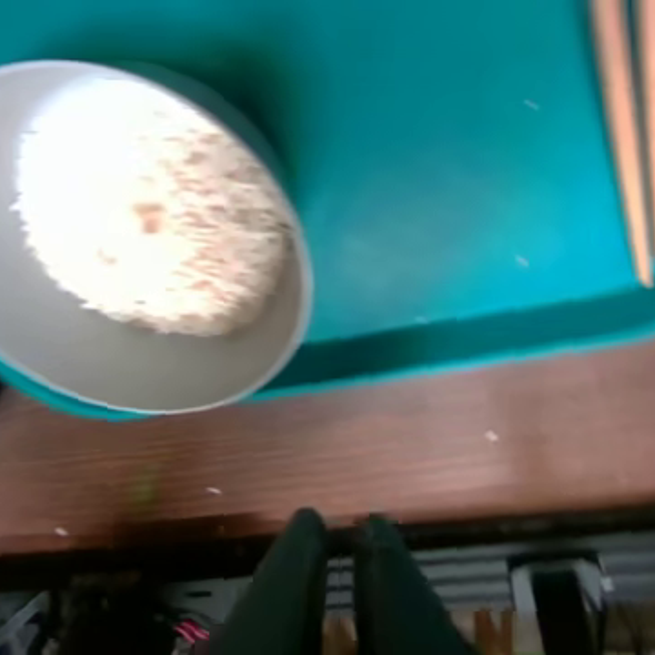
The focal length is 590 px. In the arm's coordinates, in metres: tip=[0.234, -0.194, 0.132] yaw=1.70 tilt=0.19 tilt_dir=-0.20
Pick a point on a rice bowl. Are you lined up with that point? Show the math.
Rice bowl: at (104, 237)
Spot straight below the gripper: (366, 189)
Error right in the image ≈ -0.091 m
Error up in the image ≈ -0.014 m
Image right, in the arm's axes = (cos(yaw), sin(yaw)) = (cos(1.70), sin(1.70)) = (-0.129, 0.992)
Image up, in the arm's axes = (-sin(yaw), cos(yaw)) = (-0.992, -0.129)
Move = error right * image right + error up * image up = -0.091 * (-0.129, 0.992) + (-0.014) * (-0.992, -0.129) = (0.026, -0.088) m
Target = tip + move = (0.234, -0.194) + (0.026, -0.088) = (0.260, -0.282) m
Distance to move = sqrt(0.026^2 + (-0.088)^2) = 0.092 m
Lined up (within 0.02 m)? 0.092 >= 0.02, so no
